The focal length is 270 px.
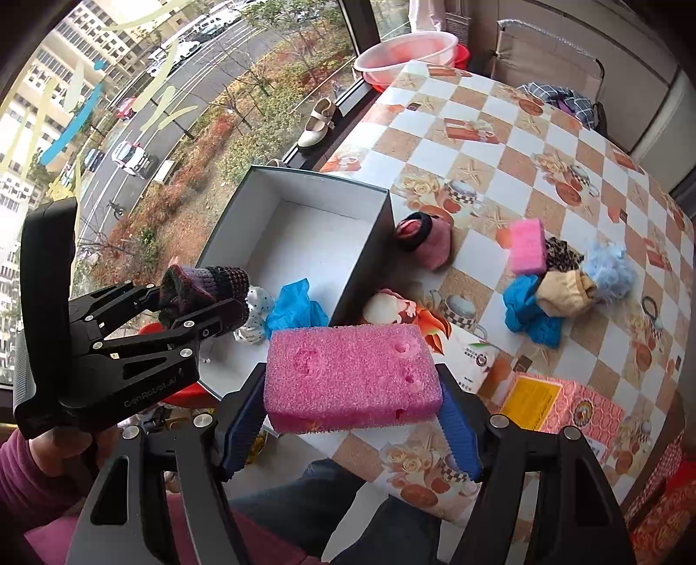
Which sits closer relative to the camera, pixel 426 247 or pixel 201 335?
pixel 201 335

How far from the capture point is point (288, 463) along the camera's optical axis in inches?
34.59

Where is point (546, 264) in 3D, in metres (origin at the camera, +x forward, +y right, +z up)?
(0.267, 0.242, 0.041)

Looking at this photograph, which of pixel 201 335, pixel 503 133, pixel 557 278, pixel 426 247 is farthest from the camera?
pixel 503 133

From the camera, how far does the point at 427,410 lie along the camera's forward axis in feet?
0.308

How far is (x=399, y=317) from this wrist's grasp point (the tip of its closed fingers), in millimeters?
151

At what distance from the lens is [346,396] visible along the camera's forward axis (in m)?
0.095

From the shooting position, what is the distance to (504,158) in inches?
13.43

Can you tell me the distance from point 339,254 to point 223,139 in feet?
7.680

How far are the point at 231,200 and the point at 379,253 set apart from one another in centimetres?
21.1

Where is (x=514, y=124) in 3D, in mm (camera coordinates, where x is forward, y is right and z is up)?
(345, 298, 316)

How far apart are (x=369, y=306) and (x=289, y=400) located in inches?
7.71

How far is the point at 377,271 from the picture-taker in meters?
0.338

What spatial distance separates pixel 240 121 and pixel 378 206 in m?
2.415

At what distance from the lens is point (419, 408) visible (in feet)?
0.305

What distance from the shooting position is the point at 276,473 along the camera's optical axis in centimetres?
87.8

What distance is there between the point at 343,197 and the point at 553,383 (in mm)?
313

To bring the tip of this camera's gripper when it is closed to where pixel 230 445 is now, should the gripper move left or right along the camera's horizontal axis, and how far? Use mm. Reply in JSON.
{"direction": "left", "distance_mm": 36}

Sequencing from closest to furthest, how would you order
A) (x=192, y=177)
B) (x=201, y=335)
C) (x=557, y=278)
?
(x=201, y=335) → (x=557, y=278) → (x=192, y=177)

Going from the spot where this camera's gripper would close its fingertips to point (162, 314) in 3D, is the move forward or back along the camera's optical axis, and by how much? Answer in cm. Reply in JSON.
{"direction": "forward", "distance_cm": 3.6}

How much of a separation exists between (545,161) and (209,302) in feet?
1.672

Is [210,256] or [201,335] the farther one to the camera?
[210,256]

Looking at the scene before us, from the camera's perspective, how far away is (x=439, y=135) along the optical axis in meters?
0.376

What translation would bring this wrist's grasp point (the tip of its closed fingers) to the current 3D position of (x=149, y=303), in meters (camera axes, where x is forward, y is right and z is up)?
(0.035, -0.156, 0.032)

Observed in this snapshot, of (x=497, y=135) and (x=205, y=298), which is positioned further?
(x=497, y=135)

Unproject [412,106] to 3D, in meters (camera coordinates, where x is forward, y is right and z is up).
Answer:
(0.398, 0.115, 0.355)

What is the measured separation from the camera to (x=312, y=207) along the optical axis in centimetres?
39.6
